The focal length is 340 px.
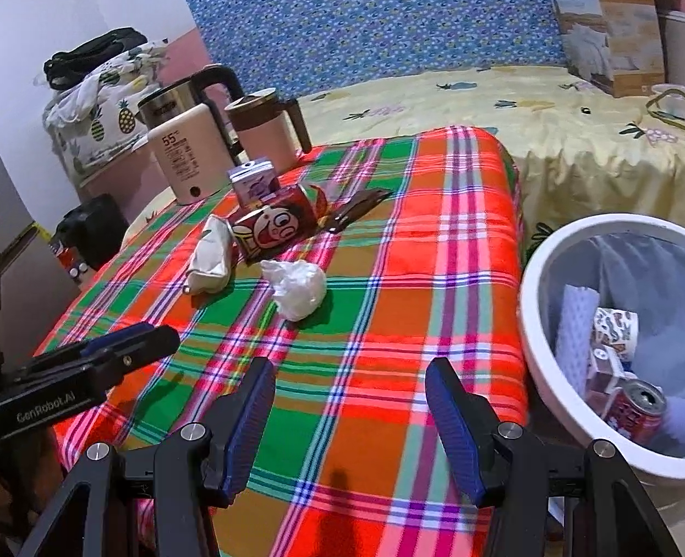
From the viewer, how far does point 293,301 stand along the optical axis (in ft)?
0.780

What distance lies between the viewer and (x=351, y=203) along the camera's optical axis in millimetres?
347

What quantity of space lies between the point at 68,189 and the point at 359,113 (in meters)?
1.307

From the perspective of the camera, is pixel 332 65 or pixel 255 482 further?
pixel 332 65

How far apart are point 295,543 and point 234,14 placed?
181.1cm

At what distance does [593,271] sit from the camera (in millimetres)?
254

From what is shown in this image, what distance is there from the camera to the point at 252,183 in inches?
13.90

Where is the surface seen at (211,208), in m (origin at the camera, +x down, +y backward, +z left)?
(-0.109, -0.497, 0.205)

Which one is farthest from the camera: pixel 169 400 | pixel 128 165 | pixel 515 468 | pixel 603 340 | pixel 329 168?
pixel 128 165

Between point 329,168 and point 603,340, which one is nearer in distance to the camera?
point 603,340

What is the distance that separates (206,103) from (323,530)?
615 millimetres

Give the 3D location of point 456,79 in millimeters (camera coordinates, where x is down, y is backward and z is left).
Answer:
(-795, -1129, -455)

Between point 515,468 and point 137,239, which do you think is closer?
point 515,468

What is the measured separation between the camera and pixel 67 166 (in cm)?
104.8

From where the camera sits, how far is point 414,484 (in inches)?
5.62

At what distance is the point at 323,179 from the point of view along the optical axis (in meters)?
0.449

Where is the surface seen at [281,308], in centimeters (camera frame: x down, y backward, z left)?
(2.2, -24.1, 4.4)

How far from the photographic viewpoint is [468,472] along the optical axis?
69 millimetres

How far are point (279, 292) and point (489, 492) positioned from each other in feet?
0.658

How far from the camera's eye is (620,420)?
0.583 ft

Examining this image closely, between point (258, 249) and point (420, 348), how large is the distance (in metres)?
0.193

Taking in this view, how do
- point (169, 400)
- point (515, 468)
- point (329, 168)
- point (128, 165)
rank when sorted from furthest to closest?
point (128, 165) → point (329, 168) → point (169, 400) → point (515, 468)

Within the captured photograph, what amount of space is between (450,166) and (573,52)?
1237 mm
